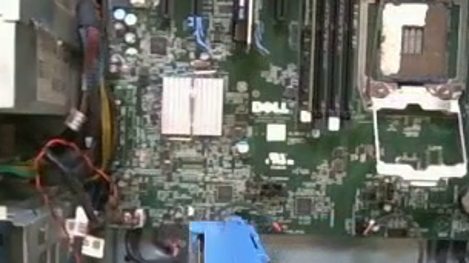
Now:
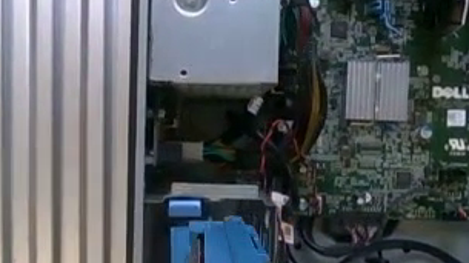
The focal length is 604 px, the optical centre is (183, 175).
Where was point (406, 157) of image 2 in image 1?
[228, 171]
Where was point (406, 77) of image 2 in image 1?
[223, 93]
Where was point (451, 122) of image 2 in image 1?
[271, 136]
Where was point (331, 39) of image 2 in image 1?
[151, 55]
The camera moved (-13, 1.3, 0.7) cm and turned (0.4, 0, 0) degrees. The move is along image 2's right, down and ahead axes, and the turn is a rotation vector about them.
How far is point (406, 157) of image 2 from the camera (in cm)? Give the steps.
In image 1: (228, 171)
Lens distortion: small
Corrected for the turn = (228, 171) rotated by (-0.4, 0, 0) degrees = (228, 175)
Parallax in x = 228 - 406 = -178 px
Pixels from centre = 228 - 183 = 45 px
Depth = (focal length · move right - pixels from centre · move ahead) / parallax = (604 · (-13) - 45 · 0.7) / (-178) = (-7852 - 31.5) / (-178) = -7883.5 / (-178) = 44.3 cm
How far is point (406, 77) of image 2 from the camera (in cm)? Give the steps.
In image 1: (223, 93)
Lens distortion: small
Corrected for the turn = (223, 93) rotated by (-0.4, 0, 0) degrees = (223, 97)
Parallax in x = 223 - 406 = -183 px
Pixels from centre = 223 - 183 = 40 px
Depth = (focal length · move right - pixels from centre · move ahead) / parallax = (604 · (-13) - 40 · 0.7) / (-183) = (-7852 - 28) / (-183) = -7880 / (-183) = 43.1 cm
